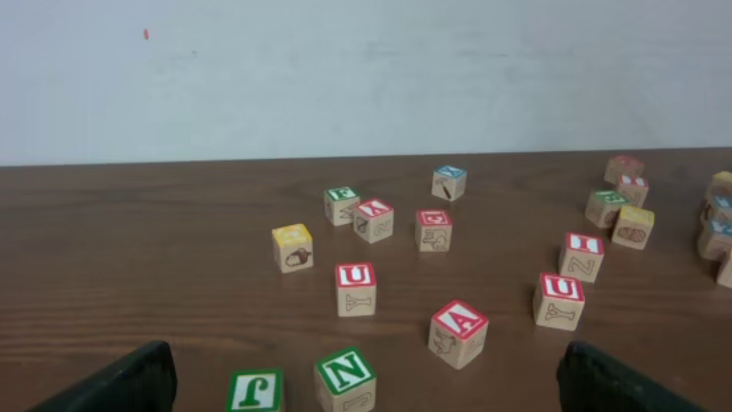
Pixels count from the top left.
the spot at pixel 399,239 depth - 45 centimeters
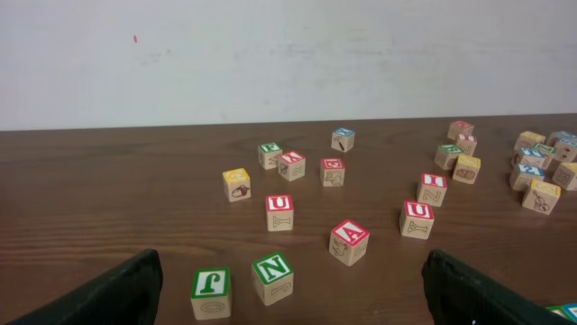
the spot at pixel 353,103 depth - 62 centimeters
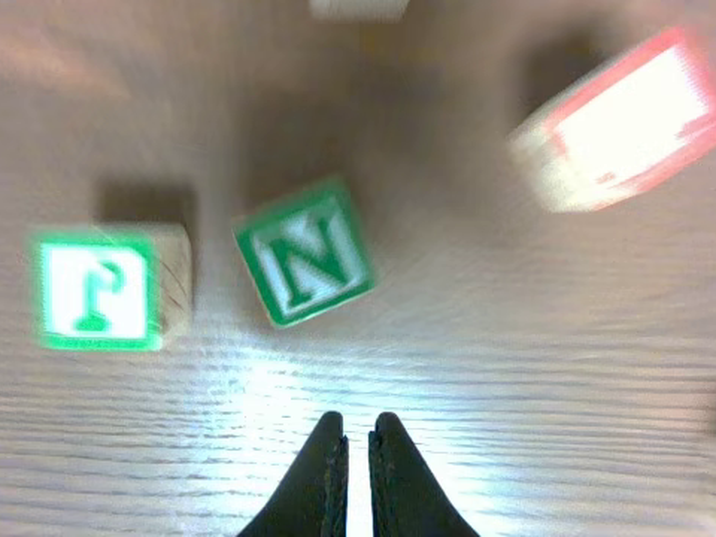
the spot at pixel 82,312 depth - 12 centimeters
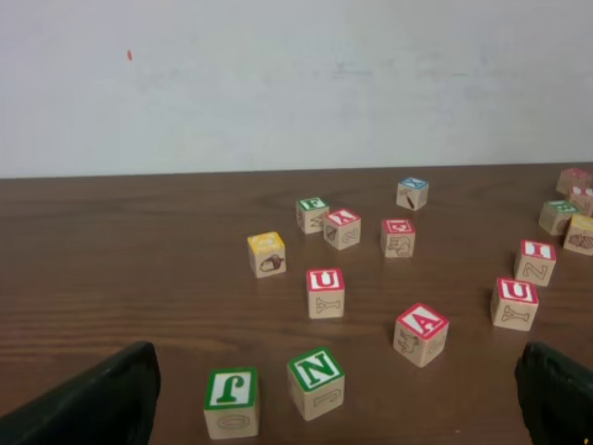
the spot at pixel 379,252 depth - 43 centimeters
